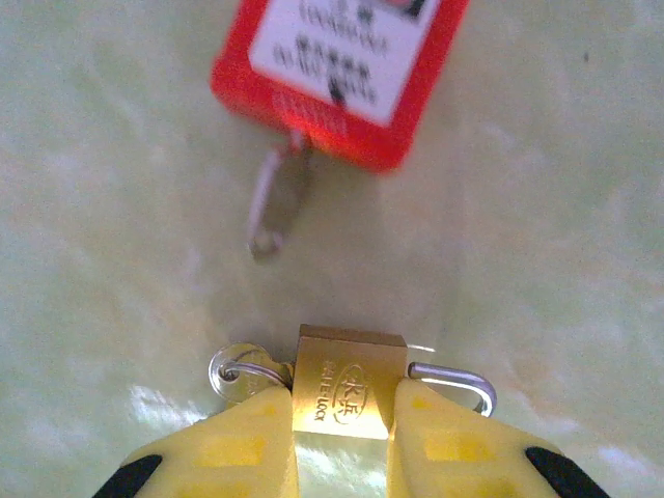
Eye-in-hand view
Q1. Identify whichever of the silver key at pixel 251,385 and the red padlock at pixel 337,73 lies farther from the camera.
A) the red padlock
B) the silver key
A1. B) the silver key

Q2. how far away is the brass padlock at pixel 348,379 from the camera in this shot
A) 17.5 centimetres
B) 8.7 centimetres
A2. B) 8.7 centimetres

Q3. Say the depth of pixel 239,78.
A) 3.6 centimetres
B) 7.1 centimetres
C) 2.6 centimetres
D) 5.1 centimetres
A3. B) 7.1 centimetres

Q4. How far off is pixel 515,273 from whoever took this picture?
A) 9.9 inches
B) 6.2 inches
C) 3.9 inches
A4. C) 3.9 inches

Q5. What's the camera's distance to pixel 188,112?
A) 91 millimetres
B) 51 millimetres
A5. A) 91 millimetres

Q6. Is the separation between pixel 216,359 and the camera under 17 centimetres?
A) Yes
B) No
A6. A) Yes

